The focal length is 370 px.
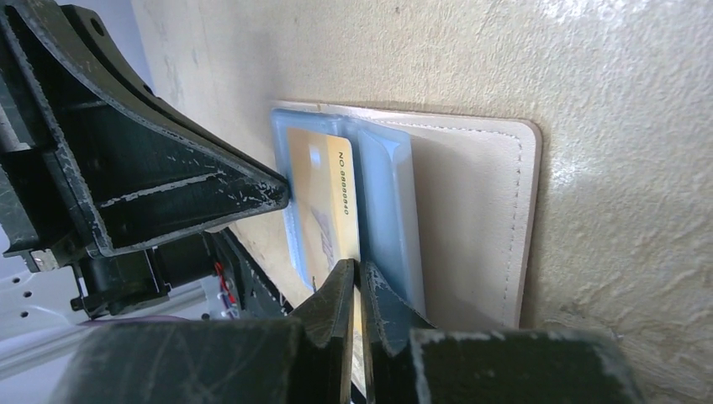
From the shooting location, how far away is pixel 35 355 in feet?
2.11

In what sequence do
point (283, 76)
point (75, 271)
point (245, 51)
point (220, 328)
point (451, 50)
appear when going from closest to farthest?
1. point (220, 328)
2. point (451, 50)
3. point (283, 76)
4. point (245, 51)
5. point (75, 271)

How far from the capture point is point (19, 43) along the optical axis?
0.12m

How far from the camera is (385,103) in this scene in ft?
0.41

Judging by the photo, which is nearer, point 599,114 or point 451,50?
point 599,114

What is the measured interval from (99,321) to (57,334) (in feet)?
1.25

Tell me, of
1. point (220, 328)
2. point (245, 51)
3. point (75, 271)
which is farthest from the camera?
point (75, 271)

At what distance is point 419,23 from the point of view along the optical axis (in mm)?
103

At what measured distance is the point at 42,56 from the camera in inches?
5.14

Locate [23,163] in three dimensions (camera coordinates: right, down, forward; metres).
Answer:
(-0.125, -0.016, 0.133)

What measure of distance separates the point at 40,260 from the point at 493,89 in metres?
0.17

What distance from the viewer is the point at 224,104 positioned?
0.29 metres

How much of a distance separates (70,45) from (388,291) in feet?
0.48

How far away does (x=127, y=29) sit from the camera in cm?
56.1

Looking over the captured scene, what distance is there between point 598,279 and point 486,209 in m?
0.03

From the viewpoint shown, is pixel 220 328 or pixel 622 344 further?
pixel 622 344

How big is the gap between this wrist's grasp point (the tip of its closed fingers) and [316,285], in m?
0.05

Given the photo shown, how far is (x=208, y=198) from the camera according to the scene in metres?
0.17

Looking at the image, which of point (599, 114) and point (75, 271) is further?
point (75, 271)

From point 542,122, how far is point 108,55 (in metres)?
0.17

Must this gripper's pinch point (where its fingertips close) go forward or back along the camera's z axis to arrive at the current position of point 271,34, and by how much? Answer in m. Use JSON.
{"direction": "forward", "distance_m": 0.035}

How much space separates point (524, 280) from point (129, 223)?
0.16 metres

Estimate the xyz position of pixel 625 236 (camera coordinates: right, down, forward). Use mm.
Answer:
(54, 6, 75)

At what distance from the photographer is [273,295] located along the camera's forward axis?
324 millimetres

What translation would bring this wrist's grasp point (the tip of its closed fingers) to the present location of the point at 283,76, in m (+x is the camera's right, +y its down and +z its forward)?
(-0.039, -0.092, 0.037)

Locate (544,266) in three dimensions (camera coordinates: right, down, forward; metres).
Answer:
(0.046, 0.015, 0.093)

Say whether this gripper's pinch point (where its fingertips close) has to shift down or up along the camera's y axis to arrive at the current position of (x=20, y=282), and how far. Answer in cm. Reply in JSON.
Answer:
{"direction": "down", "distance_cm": 4.5}
